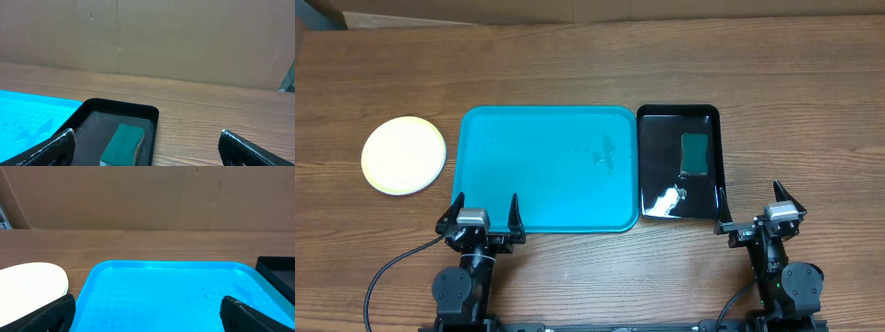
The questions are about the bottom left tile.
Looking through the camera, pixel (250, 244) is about 21.1 inches away.
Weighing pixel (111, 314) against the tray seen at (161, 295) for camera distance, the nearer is pixel (111, 314).
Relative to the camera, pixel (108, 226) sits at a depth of 24.3 inches.
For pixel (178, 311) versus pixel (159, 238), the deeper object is pixel (159, 238).
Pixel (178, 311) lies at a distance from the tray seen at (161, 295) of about 1.9 inches.
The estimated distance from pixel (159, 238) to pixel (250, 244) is 12.9 inches.
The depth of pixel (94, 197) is 21.7 inches.
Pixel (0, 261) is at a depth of 15.8 inches.
